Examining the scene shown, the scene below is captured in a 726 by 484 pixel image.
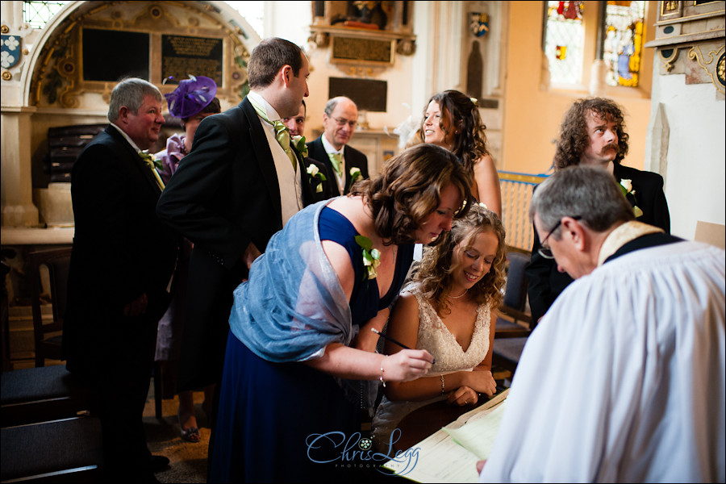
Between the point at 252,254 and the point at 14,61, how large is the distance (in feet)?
19.3

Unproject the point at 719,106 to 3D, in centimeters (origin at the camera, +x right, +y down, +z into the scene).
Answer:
(268, -102, 448)

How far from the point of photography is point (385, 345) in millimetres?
2027

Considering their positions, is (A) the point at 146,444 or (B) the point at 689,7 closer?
(A) the point at 146,444

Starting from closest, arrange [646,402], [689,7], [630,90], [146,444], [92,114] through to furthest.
[646,402]
[146,444]
[689,7]
[92,114]
[630,90]

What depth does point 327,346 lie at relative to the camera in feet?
5.22

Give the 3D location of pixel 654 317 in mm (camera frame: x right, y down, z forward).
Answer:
(563, 146, 1151)

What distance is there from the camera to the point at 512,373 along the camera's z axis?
3740 millimetres

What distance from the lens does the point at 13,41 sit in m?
6.59

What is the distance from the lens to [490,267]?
2.23m

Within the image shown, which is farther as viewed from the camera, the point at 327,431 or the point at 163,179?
the point at 163,179

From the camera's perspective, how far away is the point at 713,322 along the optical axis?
117cm

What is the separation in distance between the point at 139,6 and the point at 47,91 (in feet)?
4.95

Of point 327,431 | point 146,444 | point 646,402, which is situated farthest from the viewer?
point 146,444

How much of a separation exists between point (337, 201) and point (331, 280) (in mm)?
278

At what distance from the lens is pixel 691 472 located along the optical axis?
1.14 metres

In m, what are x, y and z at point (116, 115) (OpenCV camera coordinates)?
(-1.25, -0.64, 3.03)

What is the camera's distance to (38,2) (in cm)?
686

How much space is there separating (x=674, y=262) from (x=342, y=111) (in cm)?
361

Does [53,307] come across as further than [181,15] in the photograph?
No

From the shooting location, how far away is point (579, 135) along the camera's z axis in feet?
8.57

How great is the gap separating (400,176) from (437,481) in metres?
0.76

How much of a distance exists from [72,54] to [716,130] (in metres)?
6.73
